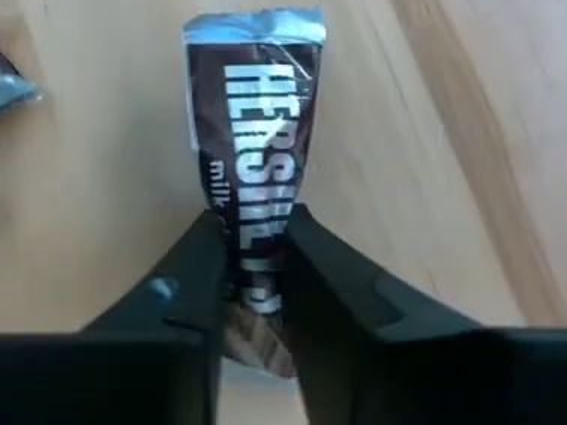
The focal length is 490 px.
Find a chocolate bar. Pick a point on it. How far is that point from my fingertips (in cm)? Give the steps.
Where the fingertips would meet: pixel (261, 233), depth: about 10.9 cm
Chocolate bar: pixel (254, 51), depth: about 9.2 cm
Forward = object depth - fingertip depth = 9.2 - 10.9 = -1.7 cm
Right of the fingertips: about -0.3 cm
Down from the fingertips: about -3.7 cm
Total distance = sqrt(forward^2 + right^2 + down^2) = sqrt((-1.7)^2 + (-0.3)^2 + (-3.7)^2) = 4.1 cm
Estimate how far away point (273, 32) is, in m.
0.093
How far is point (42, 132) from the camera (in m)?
0.123
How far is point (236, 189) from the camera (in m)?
0.092
